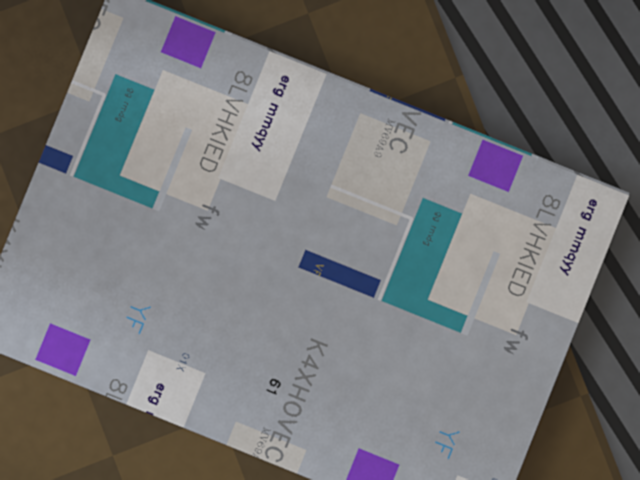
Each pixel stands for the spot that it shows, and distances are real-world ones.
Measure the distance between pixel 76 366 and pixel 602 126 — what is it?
19.9 cm

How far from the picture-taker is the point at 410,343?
0.47 meters

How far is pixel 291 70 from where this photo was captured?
0.47 metres

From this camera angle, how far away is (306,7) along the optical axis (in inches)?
19.62

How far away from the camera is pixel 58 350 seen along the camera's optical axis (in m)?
0.47

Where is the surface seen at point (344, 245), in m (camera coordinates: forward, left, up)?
(0.470, -0.008, -0.002)

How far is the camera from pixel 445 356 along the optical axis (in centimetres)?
46.9

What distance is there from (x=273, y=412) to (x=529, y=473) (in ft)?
0.31

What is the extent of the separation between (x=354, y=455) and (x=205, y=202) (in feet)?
0.32

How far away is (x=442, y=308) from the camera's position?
0.47m

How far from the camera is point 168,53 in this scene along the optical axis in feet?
1.55

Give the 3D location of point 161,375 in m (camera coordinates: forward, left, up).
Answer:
(0.469, 0.052, -0.045)

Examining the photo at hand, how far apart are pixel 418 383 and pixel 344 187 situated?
0.07 metres

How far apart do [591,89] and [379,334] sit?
11.7 centimetres

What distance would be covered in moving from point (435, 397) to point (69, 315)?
0.405 feet

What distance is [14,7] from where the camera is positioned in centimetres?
49.9

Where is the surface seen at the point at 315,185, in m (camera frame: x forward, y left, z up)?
(0.471, 0.001, 0.018)

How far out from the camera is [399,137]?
18.54 inches
